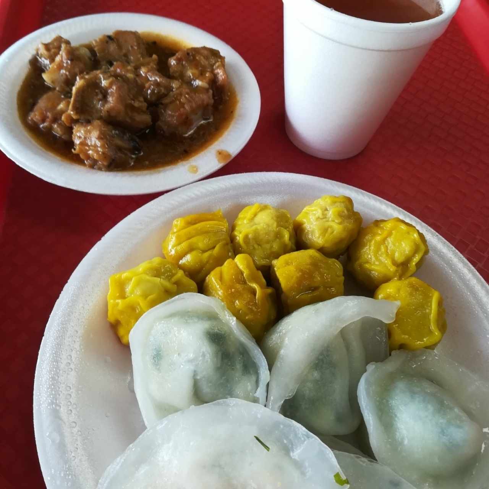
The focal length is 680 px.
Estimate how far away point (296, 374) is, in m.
0.287
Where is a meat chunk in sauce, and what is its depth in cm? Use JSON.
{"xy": [110, 98], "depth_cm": 38.7}
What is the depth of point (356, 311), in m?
0.290
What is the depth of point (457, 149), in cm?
42.5
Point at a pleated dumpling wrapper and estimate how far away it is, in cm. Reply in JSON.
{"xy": [326, 360], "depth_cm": 29.6}
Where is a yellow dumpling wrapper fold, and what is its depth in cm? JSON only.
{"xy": [143, 292], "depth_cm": 30.2}
